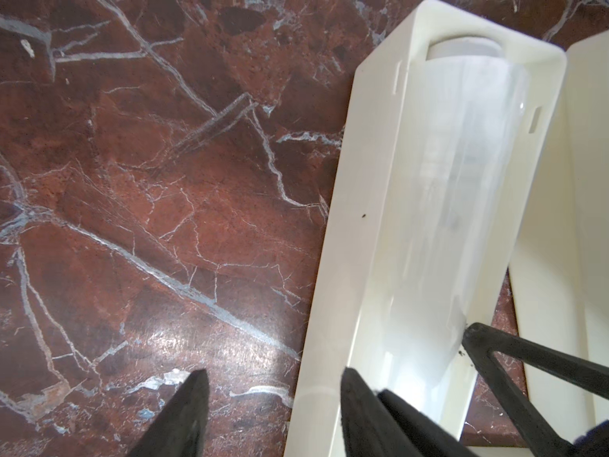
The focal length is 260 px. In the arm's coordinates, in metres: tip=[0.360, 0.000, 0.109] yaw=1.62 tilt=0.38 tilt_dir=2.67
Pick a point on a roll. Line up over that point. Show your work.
Roll: at (459, 194)
Spot straight below the gripper: (246, 288)
Gap right in the picture ≈ 0.102 m
Gap up in the picture ≈ 0.062 m
Picture right, in the arm's axes = (cos(yaw), sin(yaw)) = (cos(1.62), sin(1.62)) = (-0.049, 0.999)
Picture up, in the arm's axes = (-sin(yaw), cos(yaw)) = (-0.999, -0.049)
Move = gap right × picture right + gap up × picture up = 0.102 × (-0.049, 0.999) + 0.062 × (-0.999, -0.049) = (-0.067, 0.099) m
Target = tip + move = (0.360, 0.000) + (-0.067, 0.099) = (0.293, 0.099) m
Length of the move = √((-0.067)² + 0.099²) = 0.120 m
Lined up before moving (within 0.02 m)? 0.120 ≥ 0.02, so no
